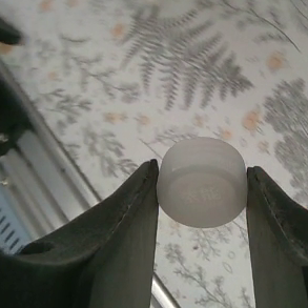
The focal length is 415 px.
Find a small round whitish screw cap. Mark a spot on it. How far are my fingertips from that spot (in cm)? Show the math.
Where the fingertips would meet: pixel (203, 173), depth ≈ 14.9 cm
Small round whitish screw cap: pixel (202, 185), depth ≈ 13.5 cm
Forward = object depth − fingertip depth = 13.5 − 14.9 = -1.4 cm
Right of the fingertips ≈ 0.0 cm
Down from the fingertips ≈ 0.2 cm
Straight-line distance = √(forward² + right² + down²) = √((-1.4)² + 0.0² + 0.2²) = 1.4 cm
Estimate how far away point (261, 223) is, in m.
0.106
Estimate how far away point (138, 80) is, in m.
0.432
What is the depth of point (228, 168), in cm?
13.4
